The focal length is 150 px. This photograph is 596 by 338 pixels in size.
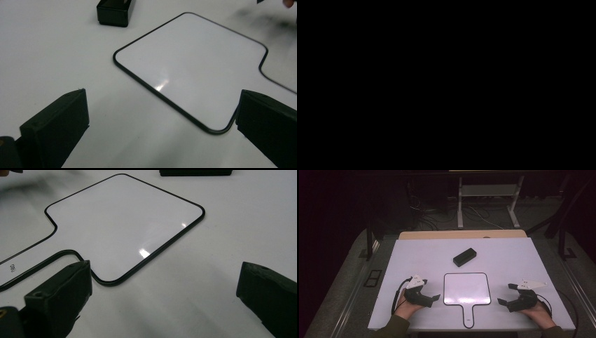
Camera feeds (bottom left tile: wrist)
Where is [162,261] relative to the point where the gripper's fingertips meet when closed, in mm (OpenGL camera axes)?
(7, -1, -49)

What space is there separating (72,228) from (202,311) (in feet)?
0.617

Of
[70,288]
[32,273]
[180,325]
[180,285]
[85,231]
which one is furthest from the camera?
[85,231]

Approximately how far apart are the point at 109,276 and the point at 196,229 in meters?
0.116

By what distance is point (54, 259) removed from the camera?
0.578ft

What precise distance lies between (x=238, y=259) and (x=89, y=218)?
196 mm

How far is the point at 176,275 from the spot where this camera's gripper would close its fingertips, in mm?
43

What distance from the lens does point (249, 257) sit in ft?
0.499

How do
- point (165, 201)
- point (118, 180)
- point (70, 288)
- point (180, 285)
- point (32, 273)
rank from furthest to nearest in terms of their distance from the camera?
point (118, 180), point (165, 201), point (32, 273), point (180, 285), point (70, 288)

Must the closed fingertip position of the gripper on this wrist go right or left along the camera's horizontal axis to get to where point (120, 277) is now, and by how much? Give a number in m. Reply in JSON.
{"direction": "left", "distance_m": 0.036}

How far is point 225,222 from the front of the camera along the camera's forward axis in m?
0.187

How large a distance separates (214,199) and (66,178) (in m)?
0.310

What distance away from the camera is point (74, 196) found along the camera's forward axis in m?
0.264

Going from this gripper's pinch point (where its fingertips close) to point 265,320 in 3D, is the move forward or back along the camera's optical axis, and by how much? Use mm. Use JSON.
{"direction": "back", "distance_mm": 43}

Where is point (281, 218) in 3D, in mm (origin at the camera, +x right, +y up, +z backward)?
(159, 42, -180)

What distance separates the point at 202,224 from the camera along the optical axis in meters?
0.189

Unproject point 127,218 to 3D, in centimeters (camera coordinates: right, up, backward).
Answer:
(-2.8, 4.8, -20.8)

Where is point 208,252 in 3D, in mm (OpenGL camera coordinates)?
(64, 2, -162)

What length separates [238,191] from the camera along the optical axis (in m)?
0.225

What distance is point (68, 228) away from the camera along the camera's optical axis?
0.686 feet

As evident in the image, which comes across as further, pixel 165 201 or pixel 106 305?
pixel 165 201

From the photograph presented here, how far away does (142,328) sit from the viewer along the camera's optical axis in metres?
0.122

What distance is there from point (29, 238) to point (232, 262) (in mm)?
257

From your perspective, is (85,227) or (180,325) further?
(85,227)

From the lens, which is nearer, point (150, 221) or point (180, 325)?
point (180, 325)

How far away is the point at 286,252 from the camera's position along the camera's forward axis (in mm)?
150
